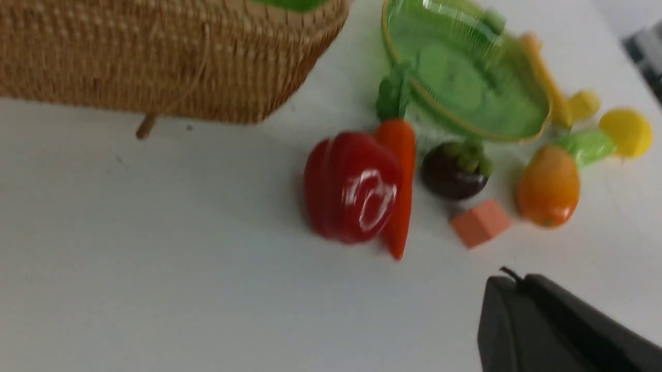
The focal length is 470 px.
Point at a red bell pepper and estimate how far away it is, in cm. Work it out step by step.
Position in the image: (352, 174)
Edges: (337, 239), (364, 133)
Apparent size = √((364 − 337)² + (239 − 133)²) = 109 px
True size ≈ 8.6 cm
Depth = focal length × true size / apparent size = 470 × 8.6 / 109 = 37.1 cm
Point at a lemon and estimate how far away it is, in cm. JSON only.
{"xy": [623, 123], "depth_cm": 65.8}
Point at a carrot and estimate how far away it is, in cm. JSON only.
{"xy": [394, 135], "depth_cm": 43.3}
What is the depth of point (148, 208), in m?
0.336
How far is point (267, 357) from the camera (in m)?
0.327
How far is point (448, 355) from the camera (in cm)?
40.9
